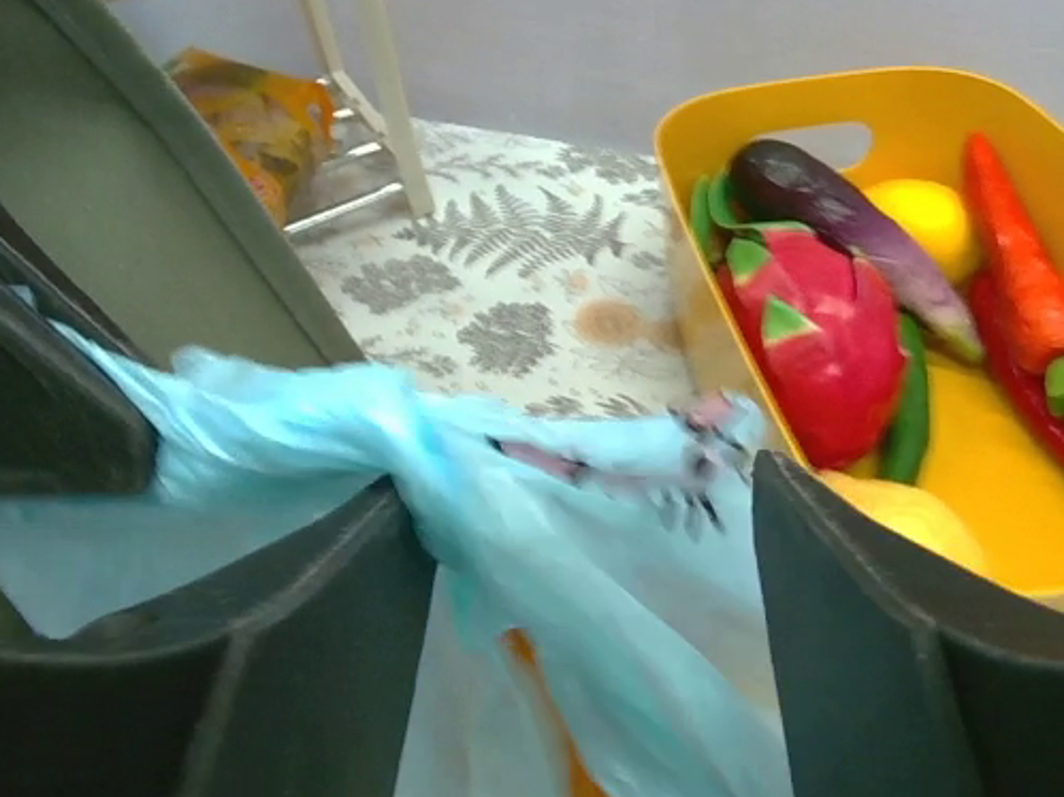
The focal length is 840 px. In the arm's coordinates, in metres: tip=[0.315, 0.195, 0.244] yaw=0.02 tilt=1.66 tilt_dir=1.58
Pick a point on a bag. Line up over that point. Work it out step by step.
Bag: at (587, 535)
Spot straight below the gripper: (596, 472)
Error right in the picture ≈ 0.000 m
Error up in the picture ≈ -0.017 m
Picture right, in the arm's axes = (cos(yaw), sin(yaw)) = (cos(0.02), sin(0.02)) = (1.000, 0.020)
Picture up, in the arm's axes = (-sin(yaw), cos(yaw)) = (-0.020, 1.000)
Move = error right × picture right + error up × picture up = 0.000 × (1.000, 0.020) + (-0.017) × (-0.020, 1.000) = (0.000, -0.017) m
New position = tip + move = (0.315, 0.195) + (0.000, -0.017) = (0.315, 0.178) m
Distance to move = √(0.000² + (-0.017)²) = 0.017 m
Already lined up (within 0.02 m)? 0.017 < 0.02, so yes
